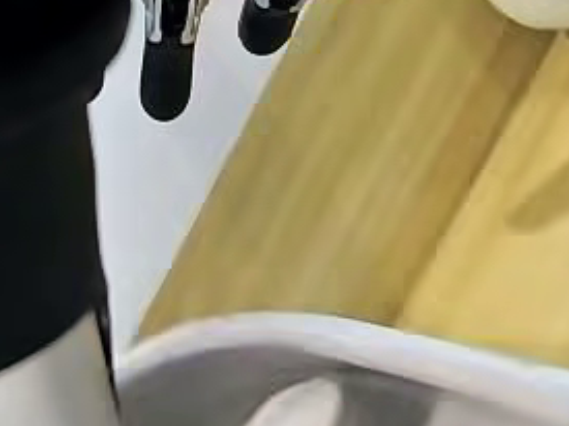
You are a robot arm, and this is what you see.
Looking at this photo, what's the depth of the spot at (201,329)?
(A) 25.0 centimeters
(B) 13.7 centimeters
(B)

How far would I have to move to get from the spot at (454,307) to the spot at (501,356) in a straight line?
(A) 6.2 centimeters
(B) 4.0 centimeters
(A)

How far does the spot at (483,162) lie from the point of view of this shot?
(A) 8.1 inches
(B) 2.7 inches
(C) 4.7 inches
(A)

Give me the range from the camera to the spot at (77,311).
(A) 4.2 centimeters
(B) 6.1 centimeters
(B)

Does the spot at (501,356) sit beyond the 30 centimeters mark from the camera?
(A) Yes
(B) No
(B)

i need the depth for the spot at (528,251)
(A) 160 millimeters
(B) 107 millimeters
(A)

